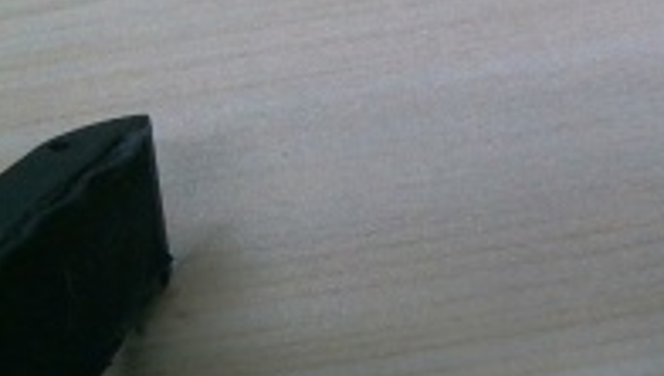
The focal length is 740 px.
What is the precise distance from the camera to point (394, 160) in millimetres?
106

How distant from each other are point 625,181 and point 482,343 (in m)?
0.030

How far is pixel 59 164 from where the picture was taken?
79mm

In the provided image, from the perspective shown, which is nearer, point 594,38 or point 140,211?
point 140,211

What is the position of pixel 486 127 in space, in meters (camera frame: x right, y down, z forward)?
(0.023, -0.009, 0.106)

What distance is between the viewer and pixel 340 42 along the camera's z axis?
4.50 inches

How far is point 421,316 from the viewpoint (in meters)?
0.099

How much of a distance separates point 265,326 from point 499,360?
0.101 ft

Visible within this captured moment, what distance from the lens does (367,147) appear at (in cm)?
10.8

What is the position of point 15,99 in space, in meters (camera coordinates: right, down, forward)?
(-0.047, -0.014, 0.120)

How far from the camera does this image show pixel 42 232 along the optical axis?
0.072 meters

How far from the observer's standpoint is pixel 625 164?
10.0cm

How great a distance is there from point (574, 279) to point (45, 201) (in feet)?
0.210

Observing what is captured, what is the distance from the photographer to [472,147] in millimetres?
105

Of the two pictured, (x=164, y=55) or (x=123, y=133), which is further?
(x=164, y=55)

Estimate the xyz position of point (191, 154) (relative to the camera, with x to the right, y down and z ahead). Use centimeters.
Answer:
(-2.0, -0.5, 11.2)

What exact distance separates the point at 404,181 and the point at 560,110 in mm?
25

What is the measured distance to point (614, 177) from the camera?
0.100 meters

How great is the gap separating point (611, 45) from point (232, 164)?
6.0cm
